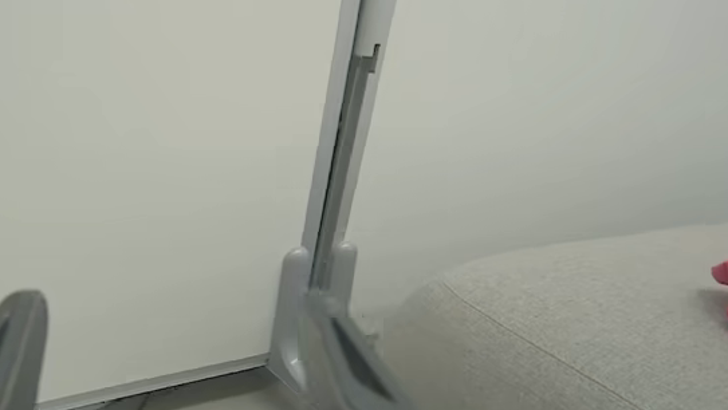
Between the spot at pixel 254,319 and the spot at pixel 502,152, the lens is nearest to the spot at pixel 254,319.
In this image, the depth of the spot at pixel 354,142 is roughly 33.8 in.
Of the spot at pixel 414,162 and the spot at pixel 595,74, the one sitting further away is the spot at pixel 595,74.
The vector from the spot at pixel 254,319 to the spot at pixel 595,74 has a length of 24.9 in.
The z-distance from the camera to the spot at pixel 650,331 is 21.1 in.
